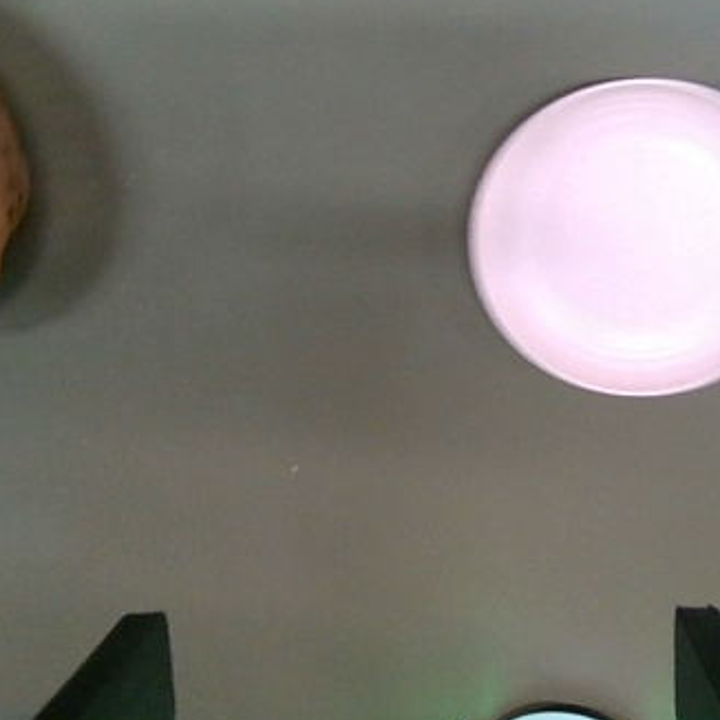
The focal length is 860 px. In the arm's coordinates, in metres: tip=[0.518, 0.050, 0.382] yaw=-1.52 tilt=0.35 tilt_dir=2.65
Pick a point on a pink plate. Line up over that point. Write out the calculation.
Pink plate: at (646, 237)
Spot straight below the gripper: (570, 164)
Error right in the picture ≈ 0.047 m
Error up in the picture ≈ -0.044 m
Picture right, in the arm's axes = (cos(yaw), sin(yaw)) = (cos(-1.52), sin(-1.52)) = (0.051, -0.999)
Picture up, in the arm's axes = (-sin(yaw), cos(yaw)) = (0.999, 0.051)
Move = error right × picture right + error up × picture up = 0.047 × (0.051, -0.999) + (-0.044) × (0.999, 0.051) = (-0.042, -0.049) m
Goal = tip + move = (0.518, 0.050) + (-0.042, -0.049) = (0.476, 0.001) m
Distance to move = √((-0.042)² + (-0.049)²) = 0.065 m
Lined up before moving (within 0.02 m)? 0.065 ≥ 0.02, so no
